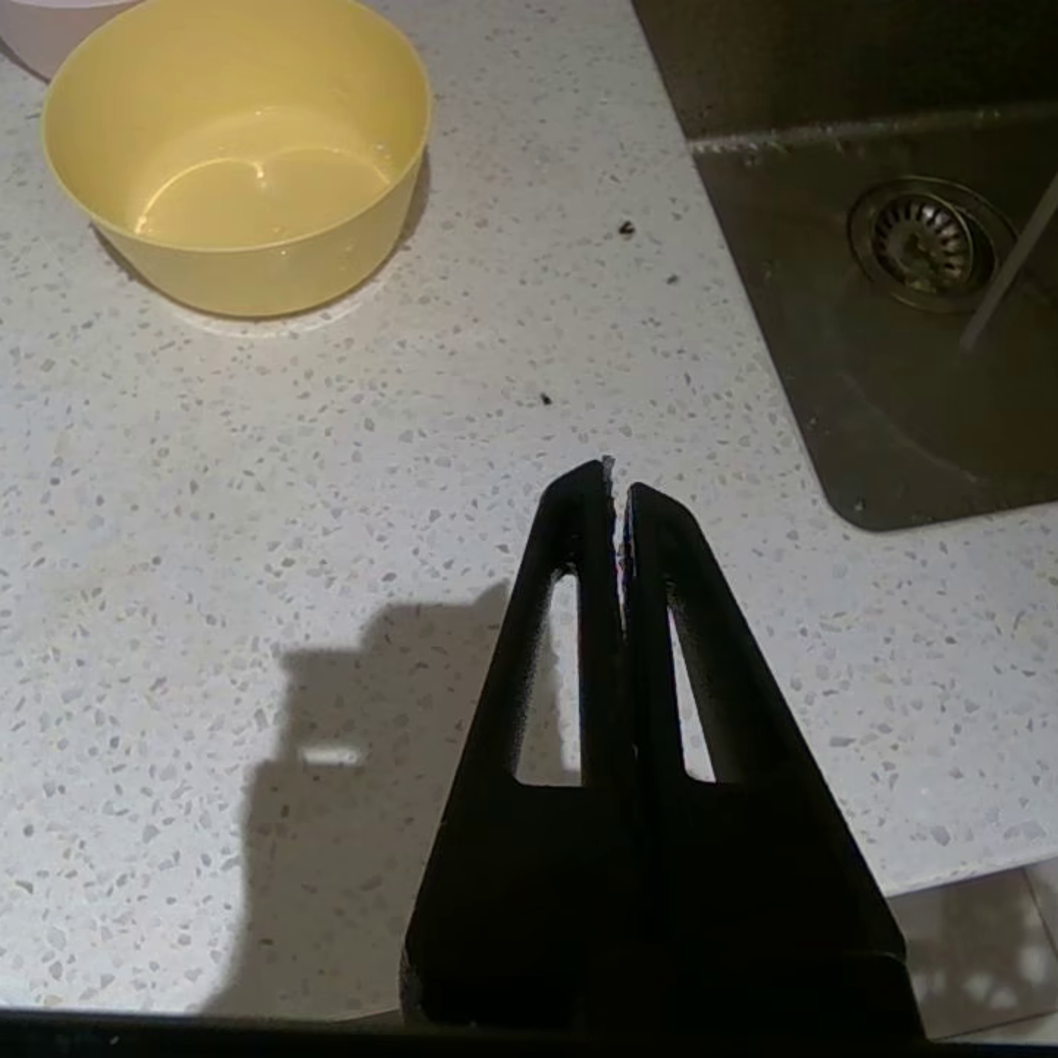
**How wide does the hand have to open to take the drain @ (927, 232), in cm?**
Roughly 9.9 centimeters.

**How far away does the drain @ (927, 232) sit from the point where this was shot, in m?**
Roughly 0.646 meters.

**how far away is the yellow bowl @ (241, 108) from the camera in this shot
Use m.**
Roughly 0.338 meters.

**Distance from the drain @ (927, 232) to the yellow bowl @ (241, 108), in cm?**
Roughly 48.4 centimeters.

